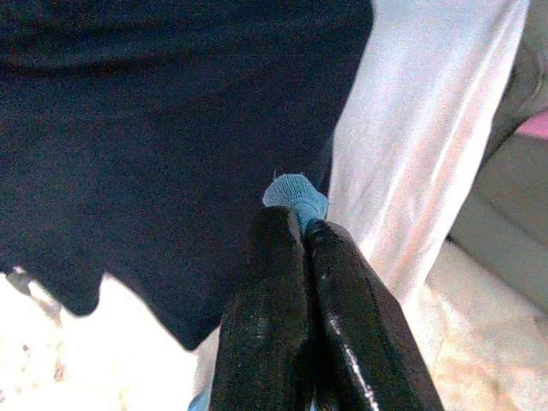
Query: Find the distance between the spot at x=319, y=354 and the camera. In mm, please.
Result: approx. 60 millimetres
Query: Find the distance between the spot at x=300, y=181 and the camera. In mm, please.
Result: approx. 107 millimetres
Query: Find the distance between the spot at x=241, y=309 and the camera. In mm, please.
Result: approx. 61 millimetres
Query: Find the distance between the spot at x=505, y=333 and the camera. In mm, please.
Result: approx. 812 millimetres
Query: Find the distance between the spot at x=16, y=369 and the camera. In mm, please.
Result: approx. 642 millimetres
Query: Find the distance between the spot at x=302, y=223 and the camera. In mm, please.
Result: approx. 91 millimetres
